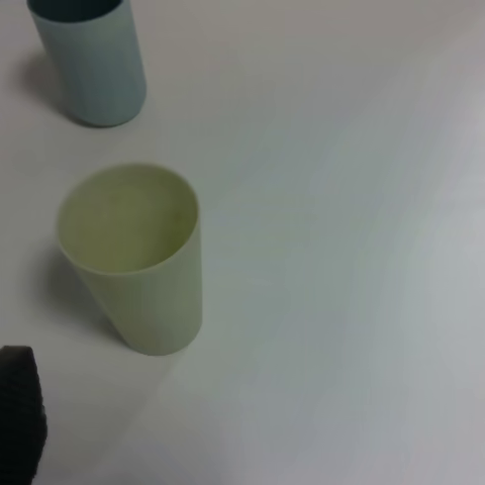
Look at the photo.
> Should someone who says the teal cup at (88, 35) appears right of the gripper in the wrist camera view be corrected?
Yes.
> Going from the top of the image toward the bottom, which do you get to later: the teal cup at (88, 35) or the pale yellow-green plastic cup at (128, 222)?
The pale yellow-green plastic cup.
